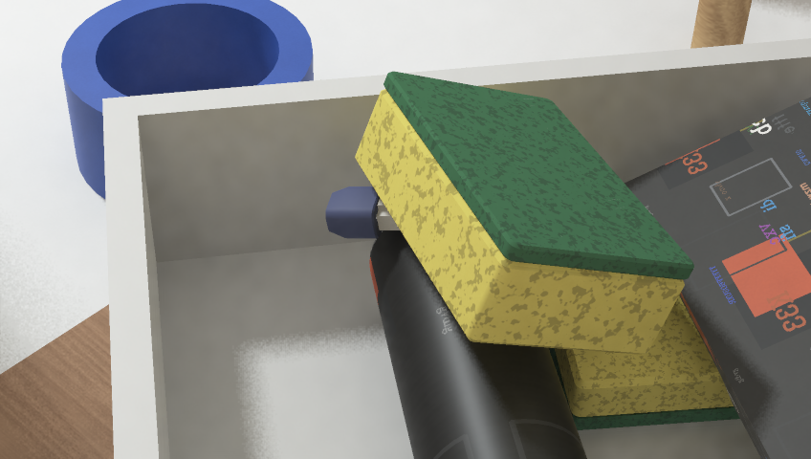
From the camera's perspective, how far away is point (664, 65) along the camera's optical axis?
0.548 m

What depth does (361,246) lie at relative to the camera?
574mm

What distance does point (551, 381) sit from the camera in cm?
46.0

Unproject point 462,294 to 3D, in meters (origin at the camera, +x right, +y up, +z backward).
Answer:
(0.017, -0.020, -0.434)

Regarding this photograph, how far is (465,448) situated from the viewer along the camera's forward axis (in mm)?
433

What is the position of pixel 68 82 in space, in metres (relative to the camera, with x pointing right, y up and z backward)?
(-0.136, 0.059, -0.578)

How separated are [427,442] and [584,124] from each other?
0.543ft

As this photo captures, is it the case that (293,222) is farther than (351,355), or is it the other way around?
(293,222)

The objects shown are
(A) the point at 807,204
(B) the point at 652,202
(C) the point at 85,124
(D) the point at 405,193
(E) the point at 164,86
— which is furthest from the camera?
(E) the point at 164,86

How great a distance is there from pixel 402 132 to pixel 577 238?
0.257ft

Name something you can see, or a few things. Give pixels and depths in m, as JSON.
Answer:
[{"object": "plug", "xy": [358, 213], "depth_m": 0.501}]

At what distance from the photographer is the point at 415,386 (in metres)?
0.464

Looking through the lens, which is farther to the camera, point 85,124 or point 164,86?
point 164,86

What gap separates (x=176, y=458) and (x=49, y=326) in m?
0.087

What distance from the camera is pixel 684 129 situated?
0.567 meters

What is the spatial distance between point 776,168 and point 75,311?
0.880 feet

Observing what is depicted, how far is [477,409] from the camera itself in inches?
17.35

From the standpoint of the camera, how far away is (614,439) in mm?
500
